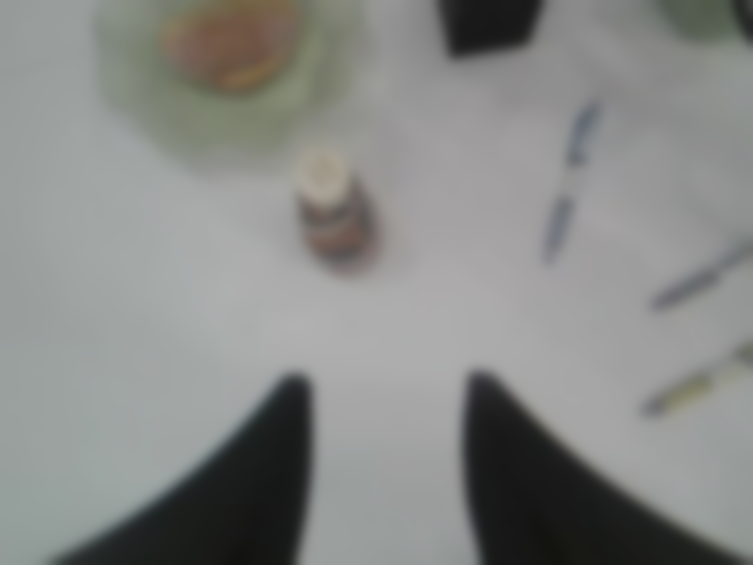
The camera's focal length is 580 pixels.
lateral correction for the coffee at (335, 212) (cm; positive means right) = -2.8
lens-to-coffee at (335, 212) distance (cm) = 34.1
